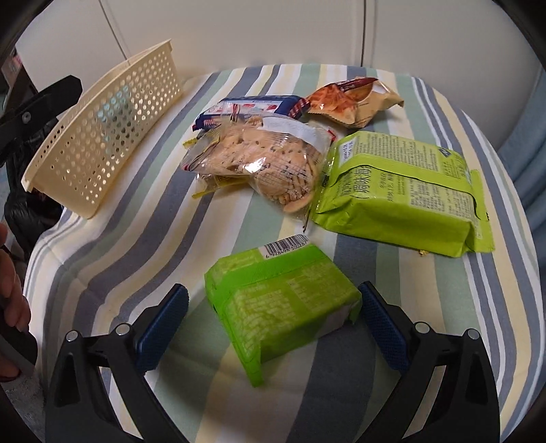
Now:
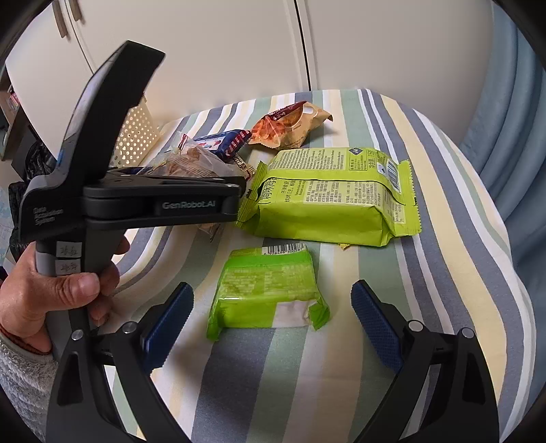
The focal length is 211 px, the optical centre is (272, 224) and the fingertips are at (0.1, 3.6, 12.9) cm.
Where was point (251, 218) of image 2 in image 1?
[331, 210]
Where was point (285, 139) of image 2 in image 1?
[355, 116]
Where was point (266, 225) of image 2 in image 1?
[350, 222]
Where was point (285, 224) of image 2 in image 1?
[373, 223]
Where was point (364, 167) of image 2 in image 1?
[457, 175]
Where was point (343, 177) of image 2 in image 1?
[441, 181]
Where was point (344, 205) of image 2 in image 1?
[447, 216]
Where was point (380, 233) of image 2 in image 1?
[460, 245]
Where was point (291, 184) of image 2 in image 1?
[390, 178]
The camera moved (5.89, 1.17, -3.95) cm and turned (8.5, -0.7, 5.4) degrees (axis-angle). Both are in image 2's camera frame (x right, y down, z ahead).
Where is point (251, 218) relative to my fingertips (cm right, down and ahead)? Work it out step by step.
In image 1: (331, 210)
Lens distortion: small
Without the rotation = (331, 210) rotated by (-8.5, 0.7, -5.4) degrees = (334, 236)
Parallax in x = 334 - 251 = 83 px
Pixels from centre = 334 - 272 = 62 px
Depth = (focal length * move right - pixels from centre * move ahead) / parallax = (211 * 5.89 - 62 * (-3.95)) / 83 = (1242.79 - (-244.9)) / 83 = 1487.69 / 83 = 17.9 cm
Right of the camera = (x - centre x) * depth / focal length = (251 - 272) * 17.9 / 211 = -1.8 cm
Down from the camera = (y - centre y) * depth / focal length = (218 - 224) * 17.9 / 211 = -0.5 cm
Offset = (right, down, depth) - fingertips = (-1.8, -0.5, 17.9) - (0.1, 3.6, 12.9) = (-1.9, -4.1, 5.0) cm
Between the fingers? no
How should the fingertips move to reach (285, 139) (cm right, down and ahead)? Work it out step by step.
In image 1: (355, 116)
Lens distortion: too large to triangulate
Depth ~ 22.8 cm
Right of the camera ~ 1.5 cm
Down from the camera ~ -9.8 cm
Offset = (right, down, depth) - fingertips = (1.5, -9.8, 22.8) - (0.1, 3.6, 12.9) = (1.4, -13.4, 9.9) cm
Between the fingers? no
